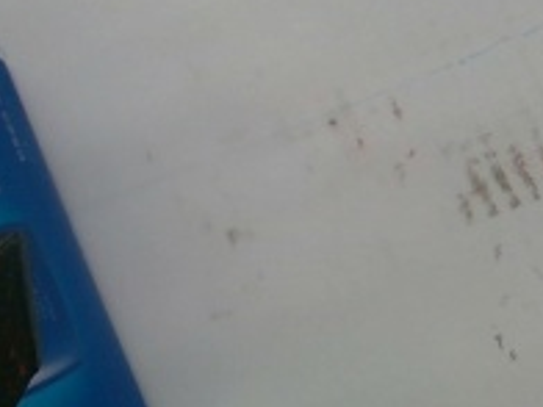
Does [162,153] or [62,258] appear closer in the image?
[62,258]

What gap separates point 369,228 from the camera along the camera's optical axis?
0.991 feet

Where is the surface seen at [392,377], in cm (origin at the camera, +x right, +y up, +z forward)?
(6.1, -8.9, 30.4)

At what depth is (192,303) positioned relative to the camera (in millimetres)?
310

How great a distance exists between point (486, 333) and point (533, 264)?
4.1cm

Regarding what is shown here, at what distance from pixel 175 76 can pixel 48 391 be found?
16.2cm

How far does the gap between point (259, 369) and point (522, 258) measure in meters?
0.143

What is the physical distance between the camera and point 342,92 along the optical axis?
0.987ft

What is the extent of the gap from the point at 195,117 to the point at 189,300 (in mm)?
94

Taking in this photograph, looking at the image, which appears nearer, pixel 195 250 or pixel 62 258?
pixel 62 258

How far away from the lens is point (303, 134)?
0.303m

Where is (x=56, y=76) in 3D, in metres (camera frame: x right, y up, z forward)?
(-0.112, 0.066, 0.310)

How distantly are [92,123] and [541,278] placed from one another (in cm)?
24.0

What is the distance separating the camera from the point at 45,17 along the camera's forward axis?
1.014ft

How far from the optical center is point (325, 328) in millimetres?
306

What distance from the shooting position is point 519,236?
297 millimetres

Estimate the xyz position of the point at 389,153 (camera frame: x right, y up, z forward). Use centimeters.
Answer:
(5.9, 2.5, 30.0)

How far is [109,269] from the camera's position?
31.3 cm

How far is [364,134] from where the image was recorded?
301mm

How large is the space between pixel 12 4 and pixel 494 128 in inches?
9.98
